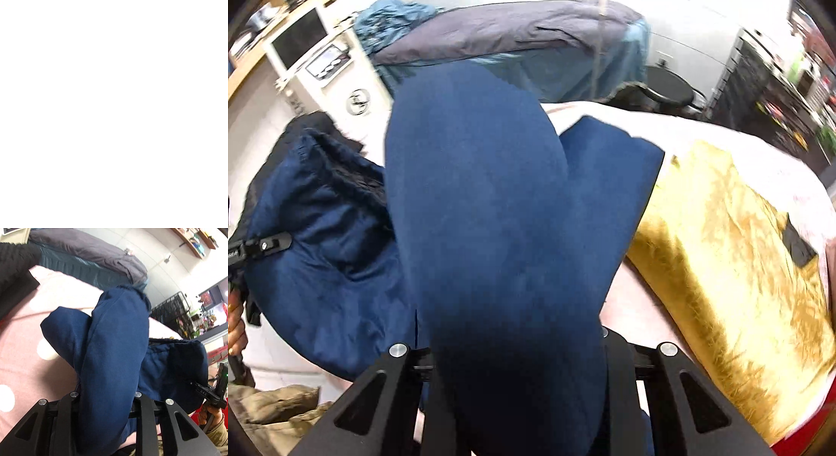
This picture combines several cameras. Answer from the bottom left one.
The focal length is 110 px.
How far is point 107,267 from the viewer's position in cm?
75.6

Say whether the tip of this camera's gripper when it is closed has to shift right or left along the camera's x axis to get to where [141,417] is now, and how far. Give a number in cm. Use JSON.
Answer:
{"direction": "right", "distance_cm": 2.8}

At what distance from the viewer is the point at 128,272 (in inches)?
30.16

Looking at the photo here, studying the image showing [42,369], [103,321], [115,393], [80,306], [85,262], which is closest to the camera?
[115,393]

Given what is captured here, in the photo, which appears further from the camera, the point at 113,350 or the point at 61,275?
the point at 61,275

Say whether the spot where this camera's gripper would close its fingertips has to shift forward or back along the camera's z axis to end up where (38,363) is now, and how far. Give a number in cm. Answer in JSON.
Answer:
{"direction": "forward", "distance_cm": 9.5}

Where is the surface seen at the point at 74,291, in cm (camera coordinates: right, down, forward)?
(-15.9, -20.5, 38.4)

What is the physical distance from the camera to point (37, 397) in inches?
7.37

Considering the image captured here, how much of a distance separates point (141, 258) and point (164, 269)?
36.0 cm

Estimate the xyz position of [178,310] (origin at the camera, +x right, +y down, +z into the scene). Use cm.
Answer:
(80.5, -39.9, 113.0)

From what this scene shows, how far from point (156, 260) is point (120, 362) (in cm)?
164.6

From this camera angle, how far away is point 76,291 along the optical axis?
394 millimetres

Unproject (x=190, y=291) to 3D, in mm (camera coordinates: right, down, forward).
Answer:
(1204, -797, 1237)

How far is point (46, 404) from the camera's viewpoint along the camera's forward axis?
5.8cm

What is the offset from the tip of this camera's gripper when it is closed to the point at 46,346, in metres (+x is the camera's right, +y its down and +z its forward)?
(-0.175, -0.030, 0.126)

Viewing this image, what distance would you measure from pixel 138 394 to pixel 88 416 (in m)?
0.04

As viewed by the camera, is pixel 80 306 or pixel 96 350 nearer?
pixel 96 350

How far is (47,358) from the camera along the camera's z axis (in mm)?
243

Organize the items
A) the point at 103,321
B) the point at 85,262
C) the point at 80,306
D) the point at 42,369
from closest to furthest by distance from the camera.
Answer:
the point at 103,321 < the point at 42,369 < the point at 80,306 < the point at 85,262

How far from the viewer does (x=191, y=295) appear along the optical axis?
1.24 meters

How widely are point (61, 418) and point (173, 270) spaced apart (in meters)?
1.75

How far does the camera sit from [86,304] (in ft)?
1.30

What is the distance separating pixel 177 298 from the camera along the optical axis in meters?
1.23

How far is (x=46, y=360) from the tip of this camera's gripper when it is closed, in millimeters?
201

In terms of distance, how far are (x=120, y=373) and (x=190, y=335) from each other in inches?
60.72

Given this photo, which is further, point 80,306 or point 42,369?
point 80,306

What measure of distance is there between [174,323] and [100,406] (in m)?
1.37
